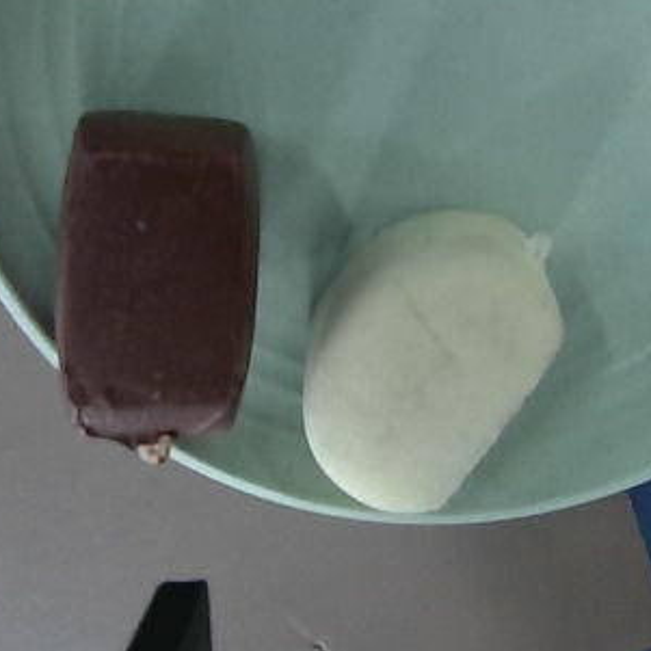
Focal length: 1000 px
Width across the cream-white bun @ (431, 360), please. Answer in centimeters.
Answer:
4.7 cm
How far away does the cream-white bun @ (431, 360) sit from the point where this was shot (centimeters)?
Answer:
19.8 cm
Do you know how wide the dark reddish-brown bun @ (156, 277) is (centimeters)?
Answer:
3.5 cm
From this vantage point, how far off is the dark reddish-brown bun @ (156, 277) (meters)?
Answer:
0.182 m
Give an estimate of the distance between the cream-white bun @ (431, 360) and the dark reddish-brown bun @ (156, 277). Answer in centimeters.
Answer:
5.6 cm
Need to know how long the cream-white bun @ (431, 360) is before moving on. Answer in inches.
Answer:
2.7 in
